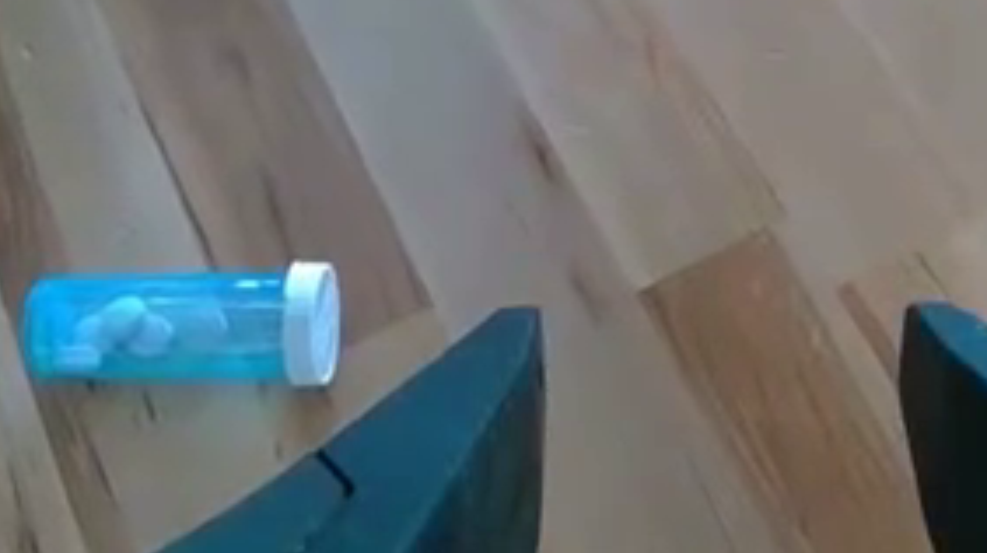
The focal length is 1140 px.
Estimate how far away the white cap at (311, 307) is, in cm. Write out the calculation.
Physical span ≈ 2.7 cm
Endpoints: (311, 264), (311, 386)
Span in the image = 386 − 264 = 122 px
Depth = focal length × physical span / span in the image = 1140 × 2.7 / 122 = 25.2 cm
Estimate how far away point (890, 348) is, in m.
0.271
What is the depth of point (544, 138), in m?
0.288
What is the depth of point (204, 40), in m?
0.293
